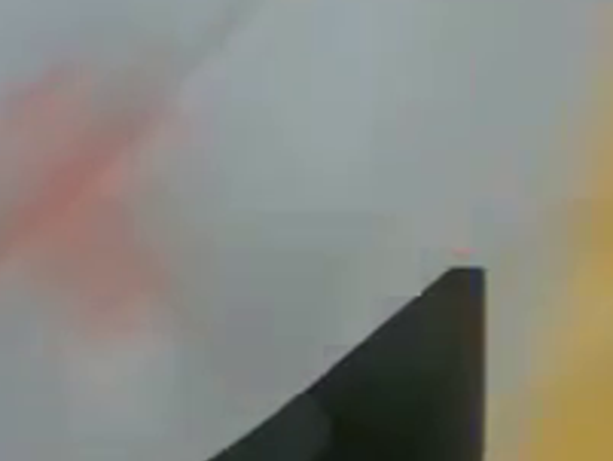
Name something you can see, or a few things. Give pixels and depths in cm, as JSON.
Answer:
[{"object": "blurred pink-orange toothbrush", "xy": [44, 187], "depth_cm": 21.1}]

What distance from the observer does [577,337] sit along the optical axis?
25.2 cm

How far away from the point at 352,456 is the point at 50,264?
0.524 feet

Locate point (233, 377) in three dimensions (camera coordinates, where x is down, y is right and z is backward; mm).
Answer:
(32, -15, -236)

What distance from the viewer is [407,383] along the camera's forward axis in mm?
77

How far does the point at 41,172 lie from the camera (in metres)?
0.209

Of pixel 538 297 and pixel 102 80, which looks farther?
pixel 538 297

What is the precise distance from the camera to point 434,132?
225 millimetres

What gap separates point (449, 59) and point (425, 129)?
0.017 meters

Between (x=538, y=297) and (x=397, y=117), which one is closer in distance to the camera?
(x=397, y=117)

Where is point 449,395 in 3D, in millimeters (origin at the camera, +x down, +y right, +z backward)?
(13, 11, -77)

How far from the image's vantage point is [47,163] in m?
0.209

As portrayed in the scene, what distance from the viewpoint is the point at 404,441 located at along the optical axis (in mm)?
67

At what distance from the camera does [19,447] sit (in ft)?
0.753

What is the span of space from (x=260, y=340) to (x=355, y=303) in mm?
23

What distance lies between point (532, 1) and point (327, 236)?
71mm

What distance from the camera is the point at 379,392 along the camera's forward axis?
7.5 centimetres
